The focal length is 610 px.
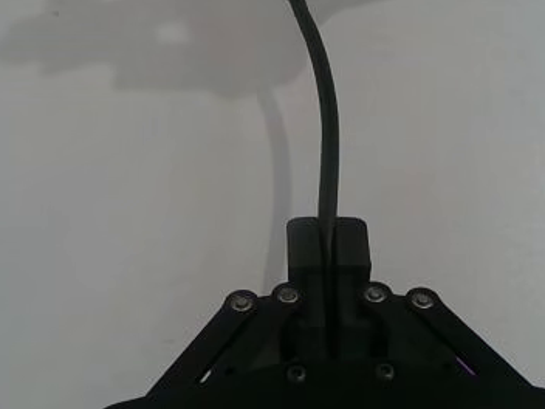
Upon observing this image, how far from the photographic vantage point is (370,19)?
0.258 m

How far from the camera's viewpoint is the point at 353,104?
24.3 cm

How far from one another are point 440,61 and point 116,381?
0.569 ft

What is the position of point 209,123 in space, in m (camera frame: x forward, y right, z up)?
(0.251, -0.025, 0.033)

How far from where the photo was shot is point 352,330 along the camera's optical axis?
150mm

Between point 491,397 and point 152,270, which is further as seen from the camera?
point 152,270

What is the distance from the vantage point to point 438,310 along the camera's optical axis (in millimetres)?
148

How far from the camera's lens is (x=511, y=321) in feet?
0.658

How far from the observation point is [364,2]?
261 millimetres

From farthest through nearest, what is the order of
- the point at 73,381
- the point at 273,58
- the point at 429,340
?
the point at 273,58
the point at 73,381
the point at 429,340

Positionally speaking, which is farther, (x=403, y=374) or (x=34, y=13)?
(x=34, y=13)

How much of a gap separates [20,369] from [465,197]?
17.1cm

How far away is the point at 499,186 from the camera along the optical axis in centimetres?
22.0

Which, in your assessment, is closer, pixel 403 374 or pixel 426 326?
pixel 403 374

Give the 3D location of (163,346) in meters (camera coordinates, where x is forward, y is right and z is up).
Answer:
(0.216, -0.038, -0.050)

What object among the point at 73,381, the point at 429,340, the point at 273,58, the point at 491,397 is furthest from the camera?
the point at 273,58

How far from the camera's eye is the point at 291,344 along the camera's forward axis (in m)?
0.147

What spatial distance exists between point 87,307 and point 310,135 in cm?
10.6

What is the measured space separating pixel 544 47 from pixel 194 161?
0.148 meters

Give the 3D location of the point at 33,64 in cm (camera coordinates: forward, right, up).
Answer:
(27.8, -10.7, 6.3)

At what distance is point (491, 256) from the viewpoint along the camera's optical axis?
21.0cm

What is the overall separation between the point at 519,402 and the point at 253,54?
0.618 ft

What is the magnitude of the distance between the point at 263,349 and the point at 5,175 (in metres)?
0.166
